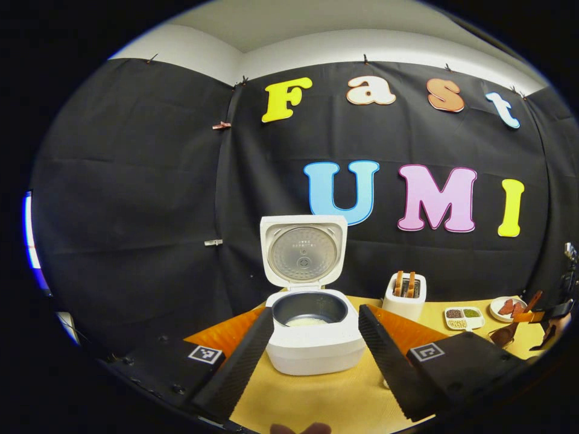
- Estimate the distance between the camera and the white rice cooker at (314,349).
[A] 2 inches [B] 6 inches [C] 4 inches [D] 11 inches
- D
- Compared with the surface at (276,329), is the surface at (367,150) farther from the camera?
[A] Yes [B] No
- A
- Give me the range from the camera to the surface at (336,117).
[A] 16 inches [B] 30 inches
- B
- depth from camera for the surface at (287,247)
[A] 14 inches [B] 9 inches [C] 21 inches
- C
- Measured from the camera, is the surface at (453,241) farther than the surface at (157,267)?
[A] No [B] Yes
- A
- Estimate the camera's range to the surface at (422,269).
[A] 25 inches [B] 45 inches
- A
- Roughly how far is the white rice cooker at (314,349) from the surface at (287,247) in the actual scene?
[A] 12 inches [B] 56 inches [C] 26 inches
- A
